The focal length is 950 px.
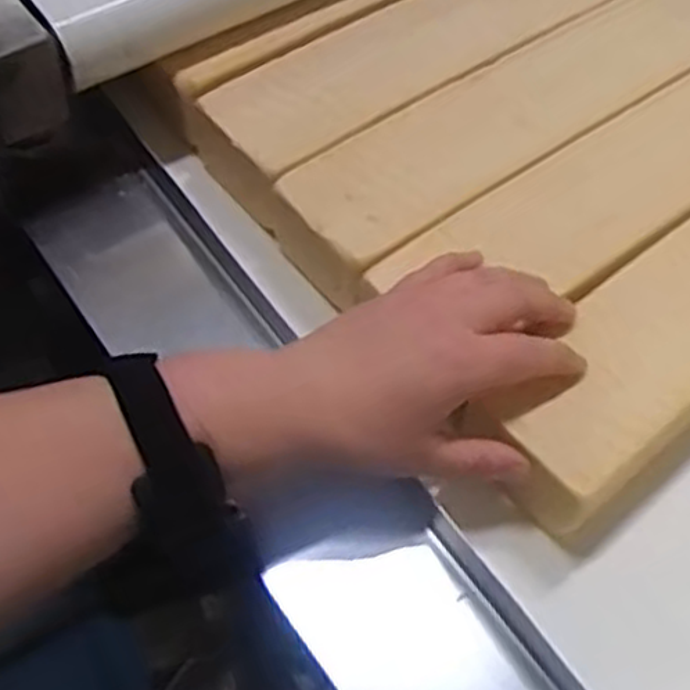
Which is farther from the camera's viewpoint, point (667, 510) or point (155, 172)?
point (155, 172)

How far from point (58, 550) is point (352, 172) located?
0.25 meters

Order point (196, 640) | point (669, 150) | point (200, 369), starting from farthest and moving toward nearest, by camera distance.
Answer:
point (196, 640), point (669, 150), point (200, 369)

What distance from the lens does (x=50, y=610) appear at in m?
0.41

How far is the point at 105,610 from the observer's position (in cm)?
42.2

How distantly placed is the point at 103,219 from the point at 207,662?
2.619 ft

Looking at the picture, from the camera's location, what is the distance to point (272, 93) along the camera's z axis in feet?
1.81

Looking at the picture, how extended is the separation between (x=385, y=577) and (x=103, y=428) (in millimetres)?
160

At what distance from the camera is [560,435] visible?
445 mm

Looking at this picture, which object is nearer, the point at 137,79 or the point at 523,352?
the point at 523,352

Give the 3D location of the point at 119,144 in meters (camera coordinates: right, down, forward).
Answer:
(-0.142, -0.127, 0.602)

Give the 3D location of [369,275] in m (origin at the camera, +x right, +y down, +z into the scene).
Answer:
(0.013, -0.037, 0.493)

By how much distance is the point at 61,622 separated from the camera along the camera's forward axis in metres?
0.42

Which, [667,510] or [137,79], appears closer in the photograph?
[667,510]

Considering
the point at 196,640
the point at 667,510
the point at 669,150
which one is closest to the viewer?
the point at 667,510

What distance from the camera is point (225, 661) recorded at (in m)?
1.23

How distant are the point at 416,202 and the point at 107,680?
0.29 meters

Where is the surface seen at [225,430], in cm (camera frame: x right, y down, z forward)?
(-5.0, 3.5, 40.5)

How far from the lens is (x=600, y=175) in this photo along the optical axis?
53.0 cm

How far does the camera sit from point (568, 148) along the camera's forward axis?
21.44 inches

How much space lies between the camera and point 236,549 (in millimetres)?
437

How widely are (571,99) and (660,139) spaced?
58 millimetres

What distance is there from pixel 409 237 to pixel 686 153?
180mm
